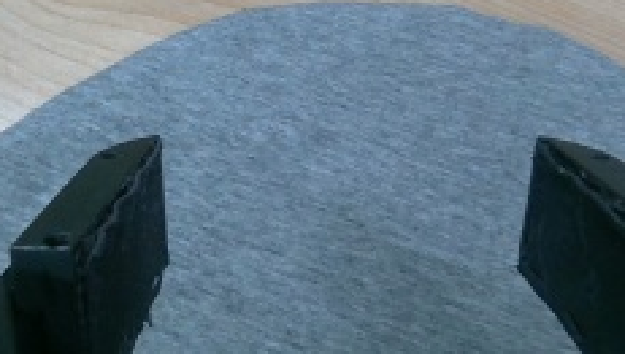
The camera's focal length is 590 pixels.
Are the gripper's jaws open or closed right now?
They are open.
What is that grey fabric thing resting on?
It is resting on a light wooden surface.
Pick the farther one: the spot at (496, 339) or the spot at (131, 217).
The spot at (496, 339).
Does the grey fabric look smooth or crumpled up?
The grey fabric looks smooth.
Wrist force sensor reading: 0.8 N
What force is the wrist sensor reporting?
0.8 N
